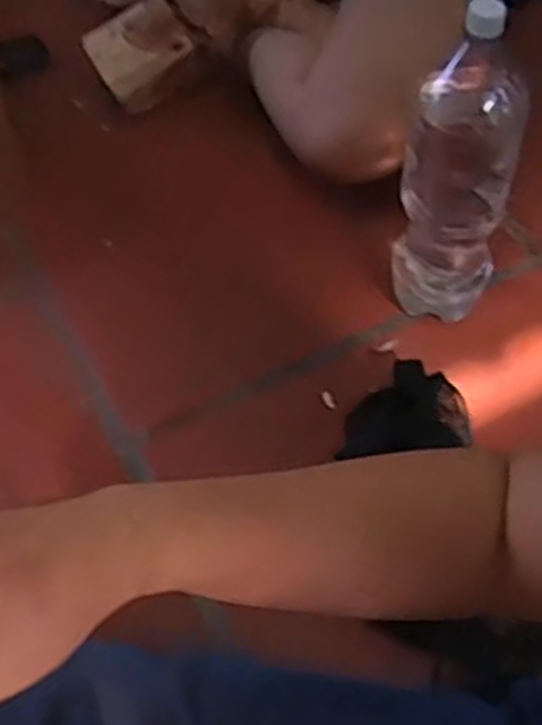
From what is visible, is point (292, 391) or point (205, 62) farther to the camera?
point (205, 62)

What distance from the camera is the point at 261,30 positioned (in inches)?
44.32

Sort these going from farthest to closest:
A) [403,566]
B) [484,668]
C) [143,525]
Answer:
[484,668] → [403,566] → [143,525]

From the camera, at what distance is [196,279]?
1.023 m

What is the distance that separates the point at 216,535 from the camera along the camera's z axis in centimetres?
33.4

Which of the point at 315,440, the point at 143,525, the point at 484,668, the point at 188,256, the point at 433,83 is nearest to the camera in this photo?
the point at 143,525

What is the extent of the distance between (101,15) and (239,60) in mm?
248

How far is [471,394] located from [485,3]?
1.220ft

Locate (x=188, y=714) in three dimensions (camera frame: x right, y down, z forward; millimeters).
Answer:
(-49, 205, 504)

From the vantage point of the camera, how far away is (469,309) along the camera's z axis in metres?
0.958

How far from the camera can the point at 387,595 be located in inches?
14.93

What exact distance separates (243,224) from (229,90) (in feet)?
0.650

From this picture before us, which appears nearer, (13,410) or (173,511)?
(173,511)

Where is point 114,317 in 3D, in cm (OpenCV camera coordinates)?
(-17.2, -4.8, 101.1)

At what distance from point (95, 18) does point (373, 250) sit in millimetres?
573

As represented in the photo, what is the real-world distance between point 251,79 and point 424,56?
289 mm

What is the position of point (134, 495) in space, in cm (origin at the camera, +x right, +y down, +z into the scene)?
(-5.1, 5.0, 33.4)

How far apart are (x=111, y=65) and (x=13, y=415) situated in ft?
1.592

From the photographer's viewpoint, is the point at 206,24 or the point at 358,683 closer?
the point at 358,683

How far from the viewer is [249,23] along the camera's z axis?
1135 millimetres

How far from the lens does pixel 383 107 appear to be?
3.003 ft

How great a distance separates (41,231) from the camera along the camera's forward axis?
1034mm

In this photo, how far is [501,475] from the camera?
397 mm
